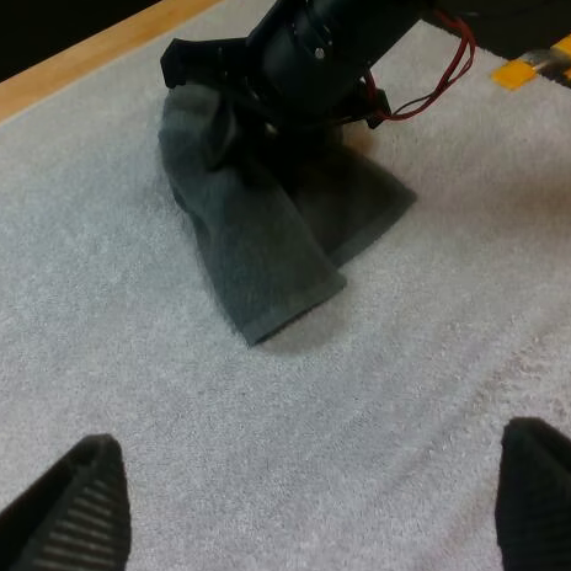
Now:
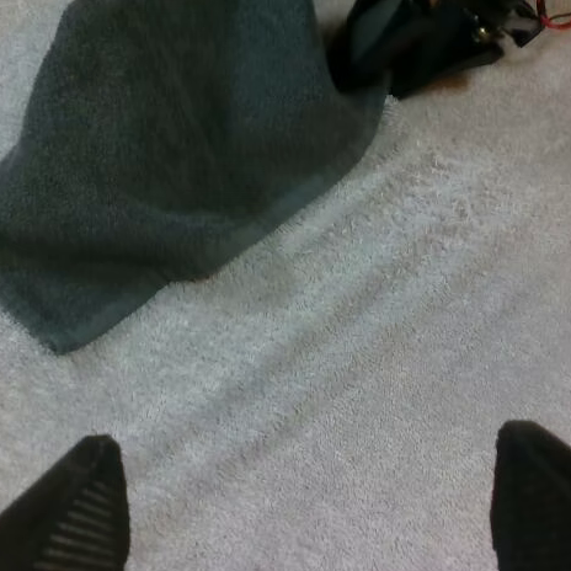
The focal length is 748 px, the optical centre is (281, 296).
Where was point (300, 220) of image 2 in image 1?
[403, 443]
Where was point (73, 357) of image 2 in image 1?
out of view
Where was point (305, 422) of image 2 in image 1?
out of view
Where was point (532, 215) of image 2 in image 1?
out of view
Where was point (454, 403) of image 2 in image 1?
out of view
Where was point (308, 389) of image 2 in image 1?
out of view
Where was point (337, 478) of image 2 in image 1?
out of view
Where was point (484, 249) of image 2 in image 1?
out of view
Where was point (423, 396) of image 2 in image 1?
out of view
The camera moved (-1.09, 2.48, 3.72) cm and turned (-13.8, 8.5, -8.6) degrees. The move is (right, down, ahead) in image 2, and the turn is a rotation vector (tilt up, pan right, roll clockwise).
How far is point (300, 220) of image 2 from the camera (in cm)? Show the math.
Same point in image 1: (403, 443)
Lens distortion: small
Corrected for the turn = (403, 443) rotated by (13.8, -8.5, 8.6) degrees = (280, 268)
Disparity in y = 268 - 220 = 48 px
Pixels from centre = 268 - 296 = -28 px
Depth = (focal length * move down - pixels from centre * move ahead) / disparity = (748 * 2.48 - (-28) * 3.72) / 48 = (1855.04 - (-104.16)) / 48 = 1959.2 / 48 = 40.8 cm
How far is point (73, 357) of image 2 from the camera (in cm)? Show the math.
Same point in image 1: out of view, so can't triangulate
Depth by eye ≈ 36.0 cm
